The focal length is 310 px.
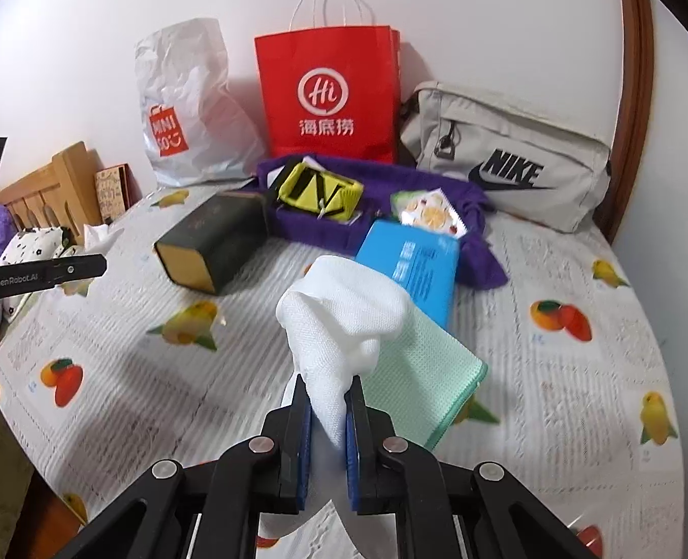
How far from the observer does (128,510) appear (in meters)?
0.042

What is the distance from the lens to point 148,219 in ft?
1.540

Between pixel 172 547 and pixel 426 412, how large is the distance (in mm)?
111

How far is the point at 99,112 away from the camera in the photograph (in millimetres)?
636

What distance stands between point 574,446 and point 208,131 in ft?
2.085

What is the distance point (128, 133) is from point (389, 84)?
0.745 m

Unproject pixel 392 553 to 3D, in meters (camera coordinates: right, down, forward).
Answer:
(0.022, 0.110, 0.090)

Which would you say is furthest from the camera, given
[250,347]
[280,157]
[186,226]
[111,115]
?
[111,115]

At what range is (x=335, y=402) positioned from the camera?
10.1cm

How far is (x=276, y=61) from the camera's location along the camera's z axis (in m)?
0.429

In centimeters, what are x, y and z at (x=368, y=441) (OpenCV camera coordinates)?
(0.7, 4.3, 7.6)

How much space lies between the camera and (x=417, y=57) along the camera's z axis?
0.474 metres

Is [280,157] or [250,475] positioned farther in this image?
[280,157]

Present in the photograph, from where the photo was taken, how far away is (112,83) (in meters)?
0.575

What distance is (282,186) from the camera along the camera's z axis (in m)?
0.408

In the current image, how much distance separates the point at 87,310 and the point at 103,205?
0.726 m

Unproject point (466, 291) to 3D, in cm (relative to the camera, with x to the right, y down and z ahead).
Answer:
(13.0, 1.1, 31.3)

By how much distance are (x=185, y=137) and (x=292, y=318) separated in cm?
49.9

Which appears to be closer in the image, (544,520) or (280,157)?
(544,520)

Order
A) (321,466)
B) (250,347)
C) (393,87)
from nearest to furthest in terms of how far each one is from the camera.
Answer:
(321,466) → (250,347) → (393,87)

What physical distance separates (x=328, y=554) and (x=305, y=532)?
2.1 centimetres

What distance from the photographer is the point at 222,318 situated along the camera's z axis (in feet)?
0.953

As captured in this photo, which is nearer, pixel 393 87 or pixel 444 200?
pixel 444 200
